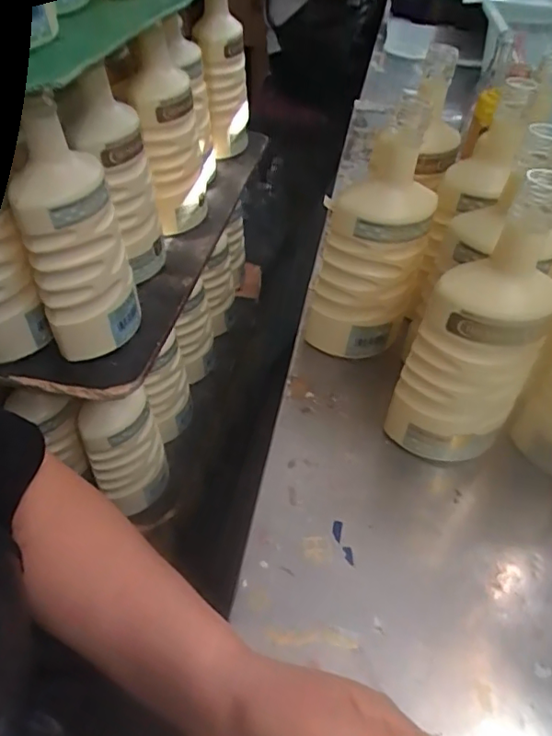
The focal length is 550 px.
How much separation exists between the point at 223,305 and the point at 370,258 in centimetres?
43.1

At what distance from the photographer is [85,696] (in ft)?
1.172

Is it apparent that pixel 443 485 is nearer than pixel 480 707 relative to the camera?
No

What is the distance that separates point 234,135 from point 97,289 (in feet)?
1.305

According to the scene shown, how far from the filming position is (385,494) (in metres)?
0.482

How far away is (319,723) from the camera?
26.1 cm

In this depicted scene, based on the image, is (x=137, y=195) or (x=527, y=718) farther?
(x=137, y=195)

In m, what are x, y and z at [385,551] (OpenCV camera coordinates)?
(0.089, 0.148, 0.443)

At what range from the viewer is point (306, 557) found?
0.437 metres

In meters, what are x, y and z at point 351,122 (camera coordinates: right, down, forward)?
(0.126, -0.406, 0.911)

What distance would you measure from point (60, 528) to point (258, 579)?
0.517 feet

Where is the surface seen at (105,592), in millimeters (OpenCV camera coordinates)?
(-101, 132, 325)

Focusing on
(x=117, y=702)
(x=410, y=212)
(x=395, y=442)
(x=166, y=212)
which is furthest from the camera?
(x=166, y=212)

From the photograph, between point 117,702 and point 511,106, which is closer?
point 117,702

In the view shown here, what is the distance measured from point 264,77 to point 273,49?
0.367 ft

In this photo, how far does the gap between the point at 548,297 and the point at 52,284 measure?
15.93 inches

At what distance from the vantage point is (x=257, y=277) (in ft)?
3.411

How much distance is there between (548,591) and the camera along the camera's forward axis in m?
0.433

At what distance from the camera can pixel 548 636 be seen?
1.339 feet

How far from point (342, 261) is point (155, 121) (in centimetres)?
25.2

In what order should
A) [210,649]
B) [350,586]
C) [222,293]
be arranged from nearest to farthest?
[210,649] → [350,586] → [222,293]

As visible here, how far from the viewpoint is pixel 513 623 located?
41.2 cm

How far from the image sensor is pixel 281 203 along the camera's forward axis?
52.99 inches
